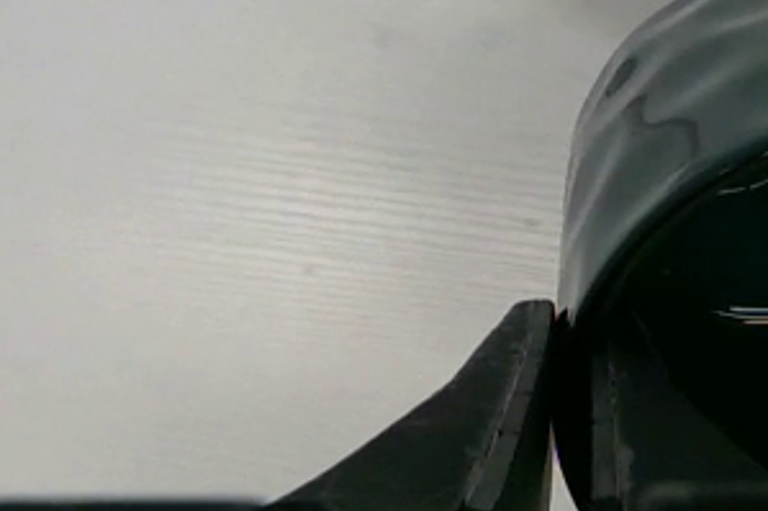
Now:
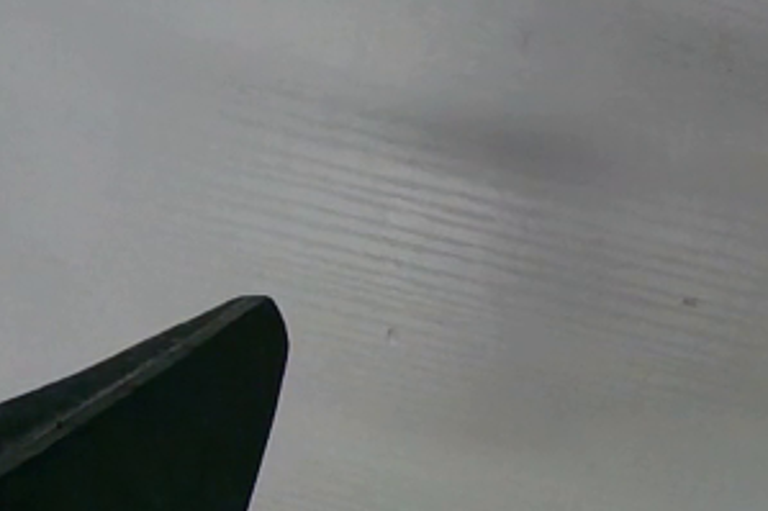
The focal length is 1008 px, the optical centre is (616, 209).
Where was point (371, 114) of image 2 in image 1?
[273, 108]
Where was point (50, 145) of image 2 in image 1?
[23, 156]
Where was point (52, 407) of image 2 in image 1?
on the gripper
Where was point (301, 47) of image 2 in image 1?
[214, 62]
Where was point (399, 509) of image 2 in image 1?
[328, 412]
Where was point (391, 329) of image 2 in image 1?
[306, 271]
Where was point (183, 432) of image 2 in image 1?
on the gripper
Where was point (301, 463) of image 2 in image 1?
[247, 384]
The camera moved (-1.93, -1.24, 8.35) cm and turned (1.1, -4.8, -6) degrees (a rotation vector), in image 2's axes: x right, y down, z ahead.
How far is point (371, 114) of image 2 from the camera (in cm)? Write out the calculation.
Same point in image 1: (273, 108)
Lens distortion: small
With the camera's turn undone = (273, 108) rotated by (-1.1, 4.8, 6) degrees = (376, 100)
Disparity in y = 100 − 114 = -14 px
Pixels from centre = 100 − 209 = -109 px
Depth = (focal length × move down − pixels from centre × move ahead) / disparity = (1008 × (-1.24) − (-109) × 8.35) / (-14) = (-1249.92 − (-910.15)) / (-14) = -339.77 / (-14) = 24.3 cm
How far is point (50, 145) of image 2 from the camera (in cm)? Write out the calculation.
Same point in image 1: (23, 156)
Lens distortion: too large to triangulate
Estimated depth ≈ 23.7 cm
